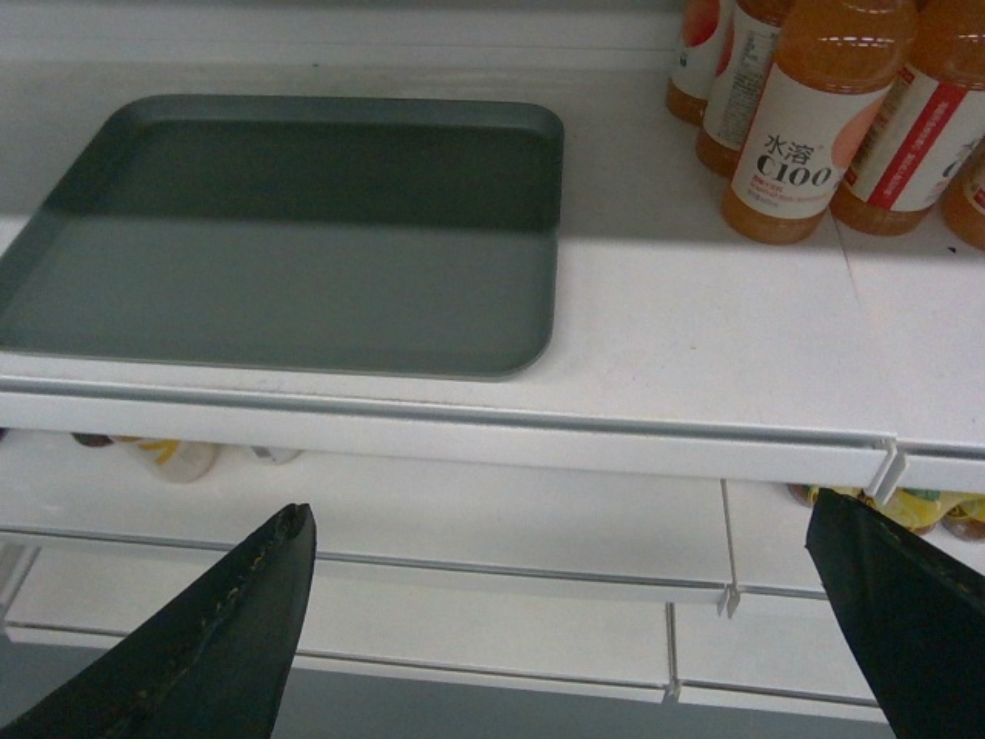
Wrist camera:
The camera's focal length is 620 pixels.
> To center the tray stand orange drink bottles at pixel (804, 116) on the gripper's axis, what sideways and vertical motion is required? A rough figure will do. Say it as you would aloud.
One hundred forty-three millimetres right, then twenty-nine millimetres up.
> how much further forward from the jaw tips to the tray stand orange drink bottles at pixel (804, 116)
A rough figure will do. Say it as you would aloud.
Two hundred seventy-seven millimetres.
